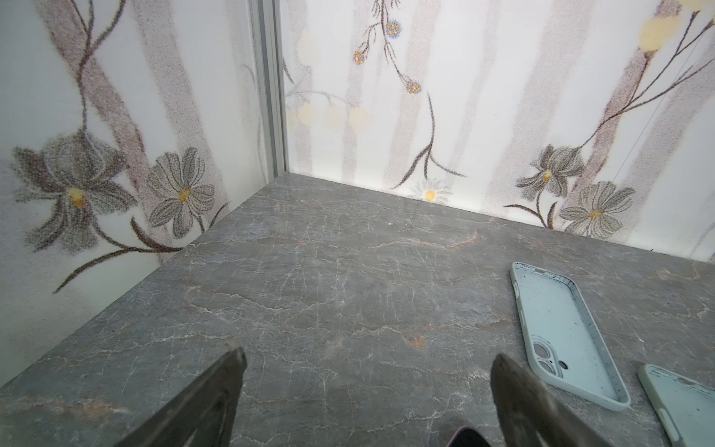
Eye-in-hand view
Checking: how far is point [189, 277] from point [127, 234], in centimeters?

8.8cm

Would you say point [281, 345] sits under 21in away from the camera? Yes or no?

yes

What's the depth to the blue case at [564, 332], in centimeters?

The blue case at [564, 332] sits about 25.8cm away.

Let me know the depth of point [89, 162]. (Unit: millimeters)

Point [89, 162] sits about 233mm away.

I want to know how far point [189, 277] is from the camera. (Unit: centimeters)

Around 26.5cm.

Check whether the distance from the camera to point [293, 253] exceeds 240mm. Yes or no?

yes

